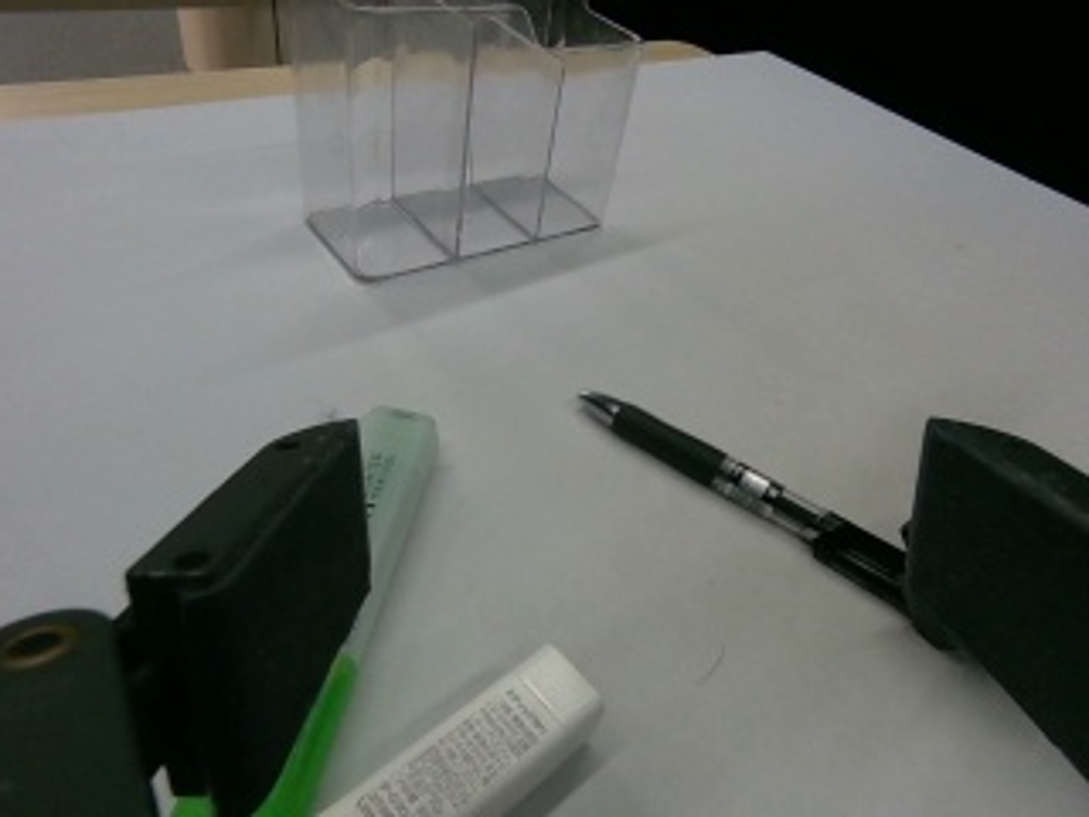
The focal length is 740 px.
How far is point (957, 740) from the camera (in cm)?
19.1
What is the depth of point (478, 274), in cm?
31.1
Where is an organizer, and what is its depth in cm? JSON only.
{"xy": [464, 97], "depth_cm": 26.3}
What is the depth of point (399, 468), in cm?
20.7
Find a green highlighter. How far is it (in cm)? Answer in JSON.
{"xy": [399, 434], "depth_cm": 21.5}
